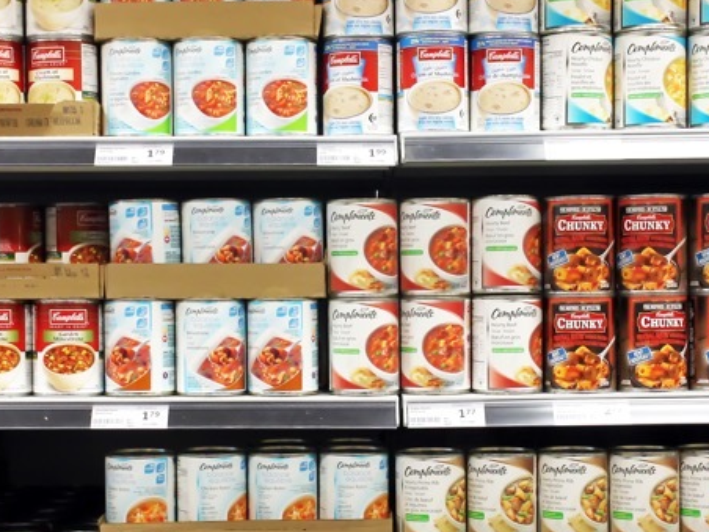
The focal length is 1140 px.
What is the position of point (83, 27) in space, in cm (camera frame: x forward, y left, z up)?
(215, 49, 43)

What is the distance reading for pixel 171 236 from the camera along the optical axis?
83.1 inches

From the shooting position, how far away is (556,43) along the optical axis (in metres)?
2.10

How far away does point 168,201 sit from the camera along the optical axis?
6.92 ft

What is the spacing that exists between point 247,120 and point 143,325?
0.42 meters

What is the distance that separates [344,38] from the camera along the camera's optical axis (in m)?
2.11

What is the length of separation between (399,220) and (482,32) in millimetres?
370

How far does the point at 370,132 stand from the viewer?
2.11 metres

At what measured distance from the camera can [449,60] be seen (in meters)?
2.09

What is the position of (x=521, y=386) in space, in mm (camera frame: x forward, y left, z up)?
(2084, -308, -223)

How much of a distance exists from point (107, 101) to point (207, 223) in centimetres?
29

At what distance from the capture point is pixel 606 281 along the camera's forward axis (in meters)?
2.09

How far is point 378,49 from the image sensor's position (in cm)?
211

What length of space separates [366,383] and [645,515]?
22.2 inches

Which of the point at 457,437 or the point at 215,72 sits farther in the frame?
the point at 457,437

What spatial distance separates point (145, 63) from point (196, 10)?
136mm

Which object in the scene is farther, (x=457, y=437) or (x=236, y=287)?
(x=457, y=437)

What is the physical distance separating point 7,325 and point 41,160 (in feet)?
1.01

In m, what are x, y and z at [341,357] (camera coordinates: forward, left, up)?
(2.10, 0.02, -0.17)

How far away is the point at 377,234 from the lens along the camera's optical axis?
2.08 meters
